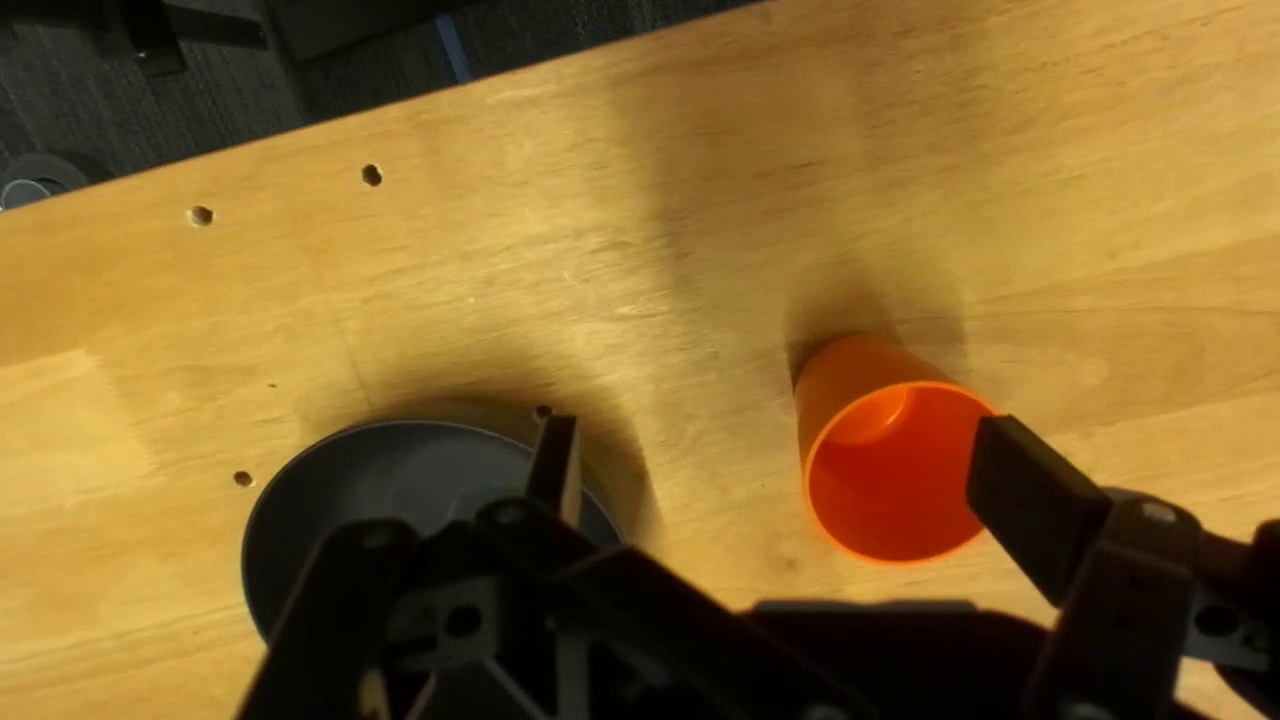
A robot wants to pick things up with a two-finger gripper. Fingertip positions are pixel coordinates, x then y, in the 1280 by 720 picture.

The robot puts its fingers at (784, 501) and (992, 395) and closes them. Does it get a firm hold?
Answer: Yes

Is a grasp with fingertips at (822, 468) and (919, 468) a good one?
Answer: No

